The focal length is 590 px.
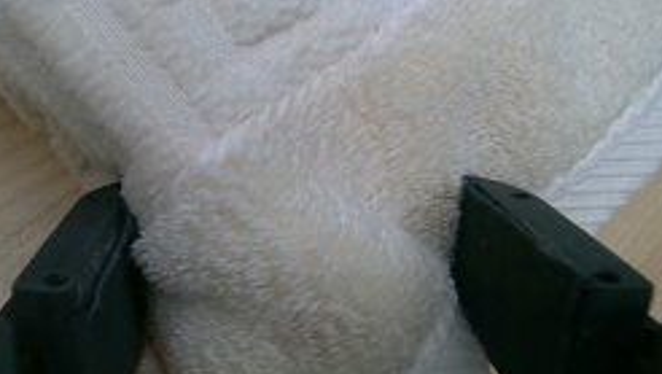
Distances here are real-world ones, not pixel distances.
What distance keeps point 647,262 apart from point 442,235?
78 millimetres

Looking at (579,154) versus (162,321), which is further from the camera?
(579,154)

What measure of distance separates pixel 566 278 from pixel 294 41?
4.9 cm

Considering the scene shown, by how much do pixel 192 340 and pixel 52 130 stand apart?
0.041 metres

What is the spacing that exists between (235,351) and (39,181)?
0.054m

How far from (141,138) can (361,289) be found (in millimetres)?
37

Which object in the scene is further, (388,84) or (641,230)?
(641,230)

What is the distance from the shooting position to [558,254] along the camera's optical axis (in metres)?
0.076

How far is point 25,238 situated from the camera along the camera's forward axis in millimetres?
99

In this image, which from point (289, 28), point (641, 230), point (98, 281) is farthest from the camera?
point (641, 230)

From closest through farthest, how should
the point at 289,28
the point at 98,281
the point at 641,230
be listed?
the point at 98,281
the point at 289,28
the point at 641,230

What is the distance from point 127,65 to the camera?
0.263ft

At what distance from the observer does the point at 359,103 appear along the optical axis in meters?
0.090

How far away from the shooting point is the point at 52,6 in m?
0.078

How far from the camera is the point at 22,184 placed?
0.103m

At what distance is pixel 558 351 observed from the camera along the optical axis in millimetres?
75

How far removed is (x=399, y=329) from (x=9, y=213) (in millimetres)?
72

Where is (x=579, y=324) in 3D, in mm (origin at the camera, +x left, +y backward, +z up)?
(-28, -72, -16)

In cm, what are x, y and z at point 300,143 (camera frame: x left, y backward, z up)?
(0.5, -8.5, 0.6)

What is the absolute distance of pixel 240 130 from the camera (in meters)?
0.082

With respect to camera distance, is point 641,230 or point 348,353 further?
point 641,230

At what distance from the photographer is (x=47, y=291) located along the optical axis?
6.0 cm

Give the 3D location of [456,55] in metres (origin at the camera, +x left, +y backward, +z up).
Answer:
(-0.020, -0.099, 0.021)
